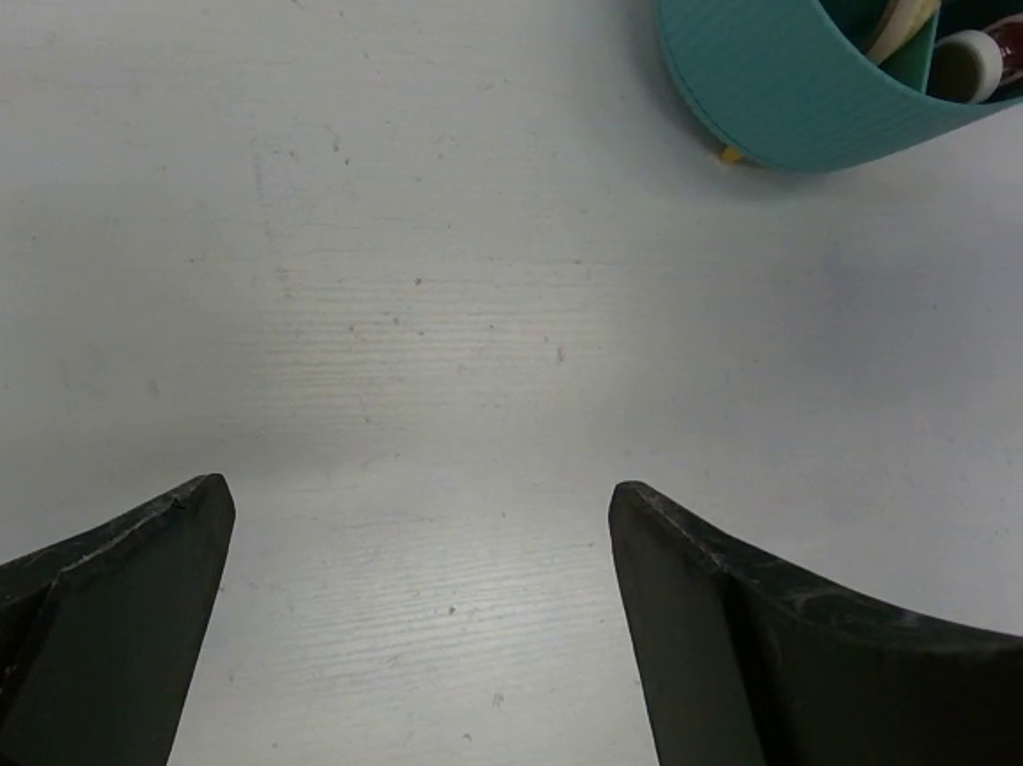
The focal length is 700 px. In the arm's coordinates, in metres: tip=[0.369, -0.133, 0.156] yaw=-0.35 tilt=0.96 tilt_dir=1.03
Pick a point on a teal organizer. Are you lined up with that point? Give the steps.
Teal organizer: pixel (765, 62)
Spot straight below the gripper: (343, 473)
Gap right in the image ≈ 0.141 m
Gap up in the image ≈ 0.150 m
Image right, in the arm's axes = (cos(yaw), sin(yaw)) = (cos(-0.35), sin(-0.35)) = (0.939, -0.343)
Image up, in the arm's axes = (-sin(yaw), cos(yaw)) = (0.343, 0.939)
Move = gap right × image right + gap up × image up = 0.141 × (0.939, -0.343) + 0.150 × (0.343, 0.939) = (0.184, 0.092) m
New position = tip + move = (0.369, -0.133) + (0.184, 0.092) = (0.553, -0.041) m
Distance to move = √(0.184² + 0.092²) = 0.206 m
Lined up (within 0.02 m)? 0.206 ≥ 0.02, so no
